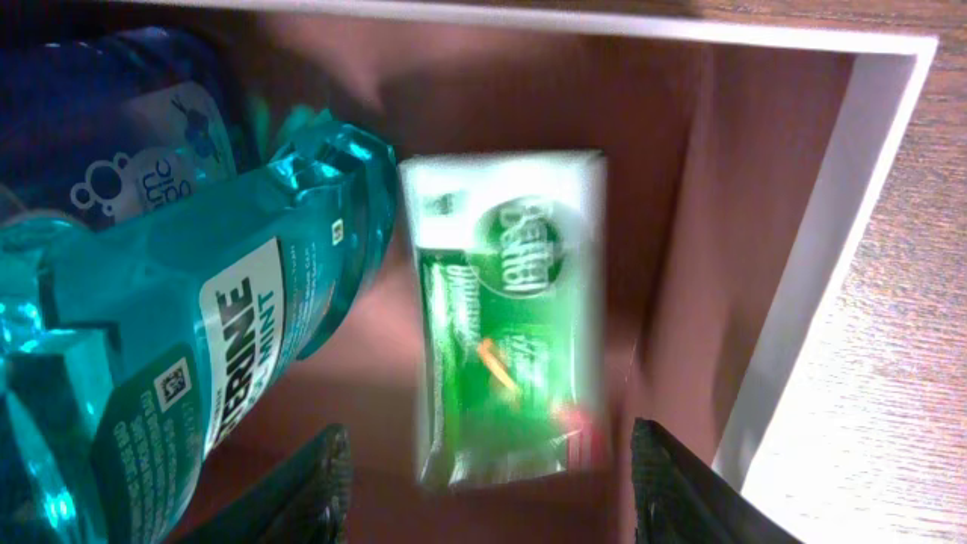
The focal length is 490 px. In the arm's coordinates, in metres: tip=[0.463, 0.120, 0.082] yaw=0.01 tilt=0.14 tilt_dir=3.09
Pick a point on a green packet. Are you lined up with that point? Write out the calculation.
Green packet: pixel (505, 209)
Spot straight below the gripper: (504, 323)
Offset right in the picture ≈ -0.002 m
Offset up in the picture ≈ 0.031 m
Picture right, in the arm's axes = (cos(yaw), sin(yaw)) = (cos(0.01), sin(0.01)) = (1.000, 0.010)
Picture up, in the arm's axes = (-sin(yaw), cos(yaw)) = (-0.010, 1.000)
Move = offset right × picture right + offset up × picture up = -0.002 × (1.000, 0.010) + 0.031 × (-0.010, 1.000) = (-0.002, 0.031) m
Target = tip + move = (0.463, 0.120) + (-0.002, 0.031) = (0.461, 0.151) m
Length of the move = √((-0.002)² + 0.031²) = 0.031 m
Lined up (within 0.02 m)? 0.031 ≥ 0.02, so no
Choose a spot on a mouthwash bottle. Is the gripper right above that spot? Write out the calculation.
Mouthwash bottle: pixel (166, 309)
Spot straight below the gripper: (504, 323)
Offset right in the picture ≈ -0.045 m
Offset up in the picture ≈ 0.035 m
Picture right, in the arm's axes = (cos(yaw), sin(yaw)) = (cos(0.01), sin(0.01)) = (1.000, 0.010)
Picture up, in the arm's axes = (-sin(yaw), cos(yaw)) = (-0.010, 1.000)
Move = offset right × picture right + offset up × picture up = -0.045 × (1.000, 0.010) + 0.035 × (-0.010, 1.000) = (-0.045, 0.035) m
Target = tip + move = (0.463, 0.120) + (-0.045, 0.035) = (0.418, 0.155) m
Length of the move = √((-0.045)² + 0.035²) = 0.057 m
Lined up (within 0.02 m)? 0.057 ≥ 0.02, so no
